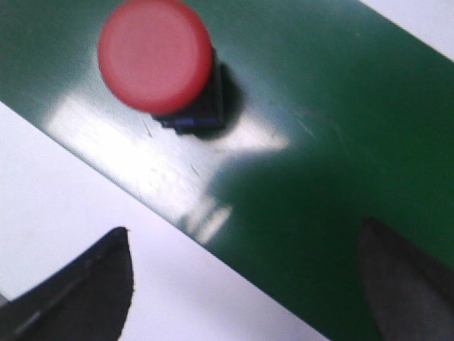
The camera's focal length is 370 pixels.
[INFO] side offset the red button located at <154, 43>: left: 2.8 cm
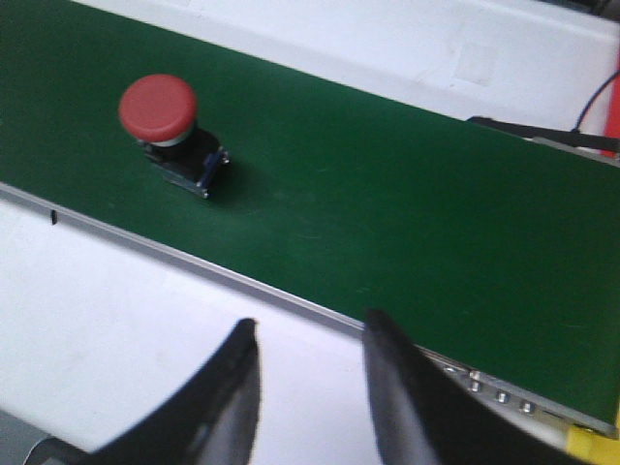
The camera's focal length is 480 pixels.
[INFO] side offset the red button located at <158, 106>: left: 7.5 cm
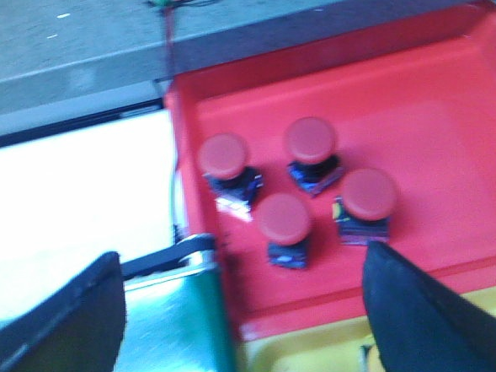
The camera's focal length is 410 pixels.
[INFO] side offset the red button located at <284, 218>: right: 2.6 cm
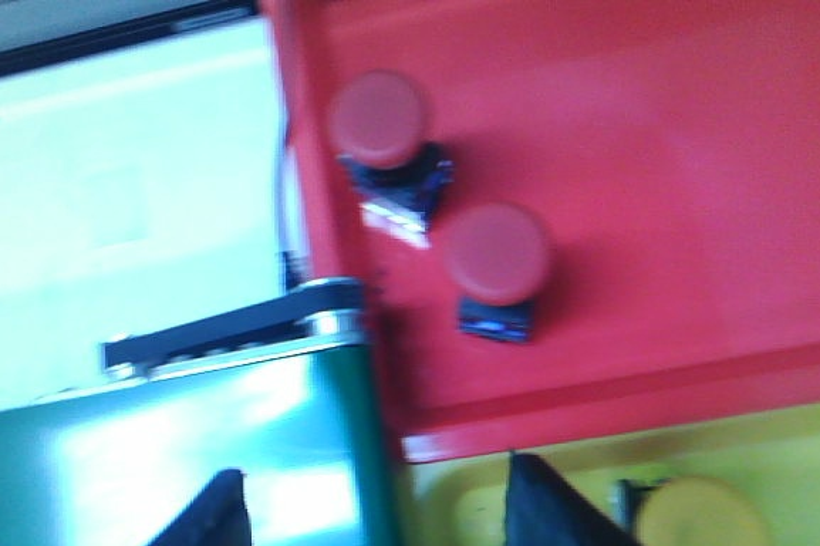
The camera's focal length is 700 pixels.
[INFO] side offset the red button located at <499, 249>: right: 4.0 cm
